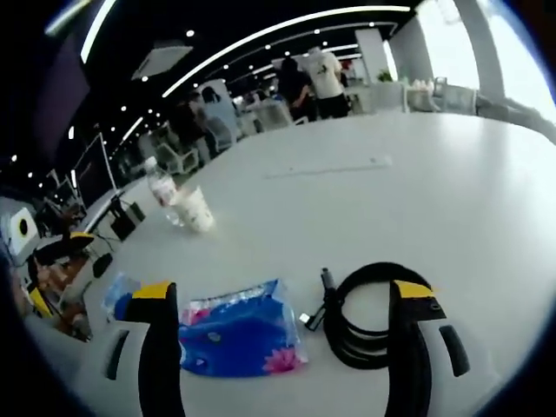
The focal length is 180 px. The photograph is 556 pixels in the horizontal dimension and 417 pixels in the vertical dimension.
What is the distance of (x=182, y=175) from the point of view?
2.40 m

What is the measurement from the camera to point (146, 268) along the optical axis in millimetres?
289

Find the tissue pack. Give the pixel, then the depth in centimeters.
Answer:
(239, 330), 13.8 centimeters

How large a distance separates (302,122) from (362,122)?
163.7cm

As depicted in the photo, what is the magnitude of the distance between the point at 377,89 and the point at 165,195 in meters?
2.01

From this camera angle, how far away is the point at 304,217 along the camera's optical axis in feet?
0.92

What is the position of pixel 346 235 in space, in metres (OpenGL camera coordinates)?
(0.083, -0.039, -0.224)

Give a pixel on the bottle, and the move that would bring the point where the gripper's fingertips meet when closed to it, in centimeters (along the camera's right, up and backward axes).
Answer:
[161, 187], offset (-26.7, 9.3, -20.3)

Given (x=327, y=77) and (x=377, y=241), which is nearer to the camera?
(x=377, y=241)

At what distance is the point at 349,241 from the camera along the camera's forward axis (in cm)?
21.5

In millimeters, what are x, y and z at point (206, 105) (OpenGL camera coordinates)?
(-1164, 1539, -2382)

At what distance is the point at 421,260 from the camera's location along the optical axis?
152 mm

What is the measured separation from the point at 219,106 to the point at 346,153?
2.71 metres

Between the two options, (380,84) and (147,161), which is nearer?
(147,161)

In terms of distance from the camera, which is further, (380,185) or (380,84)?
(380,84)

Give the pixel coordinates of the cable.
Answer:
(368, 317)

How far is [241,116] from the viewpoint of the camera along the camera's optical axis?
2940 mm

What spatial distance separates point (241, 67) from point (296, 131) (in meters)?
5.10

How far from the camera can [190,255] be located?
0.28 meters

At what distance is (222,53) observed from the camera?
2953 mm
